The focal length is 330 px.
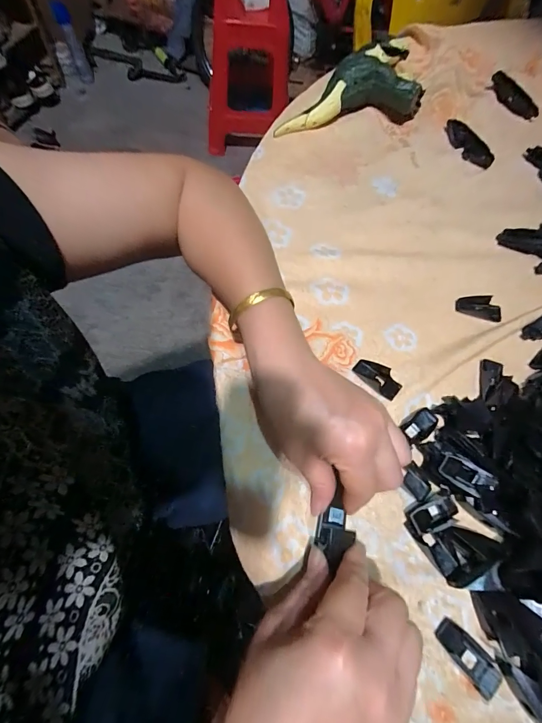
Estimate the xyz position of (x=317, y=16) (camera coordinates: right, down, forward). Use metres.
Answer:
(0.228, -1.690, 1.616)

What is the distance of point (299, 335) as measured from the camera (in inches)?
9.50

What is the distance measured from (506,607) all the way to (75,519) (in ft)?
1.027

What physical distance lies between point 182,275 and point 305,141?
2.893 ft

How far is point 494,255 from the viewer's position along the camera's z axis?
14.32 inches

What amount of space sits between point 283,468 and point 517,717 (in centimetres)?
20.4

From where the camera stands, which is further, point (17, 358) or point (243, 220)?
point (243, 220)

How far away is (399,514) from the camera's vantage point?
24.8cm

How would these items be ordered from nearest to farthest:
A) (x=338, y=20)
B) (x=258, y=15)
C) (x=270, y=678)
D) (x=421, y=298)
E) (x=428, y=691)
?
(x=270, y=678), (x=428, y=691), (x=421, y=298), (x=258, y=15), (x=338, y=20)

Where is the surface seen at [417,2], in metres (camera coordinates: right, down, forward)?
(0.680, -1.672, 1.536)

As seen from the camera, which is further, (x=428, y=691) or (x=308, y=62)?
(x=308, y=62)

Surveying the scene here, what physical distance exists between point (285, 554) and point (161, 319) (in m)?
1.050

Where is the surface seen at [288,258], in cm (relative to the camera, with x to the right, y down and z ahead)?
(1.7, -10.5, 33.6)

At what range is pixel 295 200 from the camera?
371mm

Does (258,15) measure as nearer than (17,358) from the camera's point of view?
No

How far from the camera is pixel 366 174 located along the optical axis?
397mm

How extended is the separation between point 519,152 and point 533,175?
42 millimetres

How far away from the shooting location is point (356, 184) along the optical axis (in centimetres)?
39.1

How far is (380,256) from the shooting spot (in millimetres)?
344

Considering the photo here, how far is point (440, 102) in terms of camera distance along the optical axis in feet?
1.512

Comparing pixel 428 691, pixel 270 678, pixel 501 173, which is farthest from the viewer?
pixel 501 173

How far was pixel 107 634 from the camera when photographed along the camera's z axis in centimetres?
29.0

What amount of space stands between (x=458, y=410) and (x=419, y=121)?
1.330ft
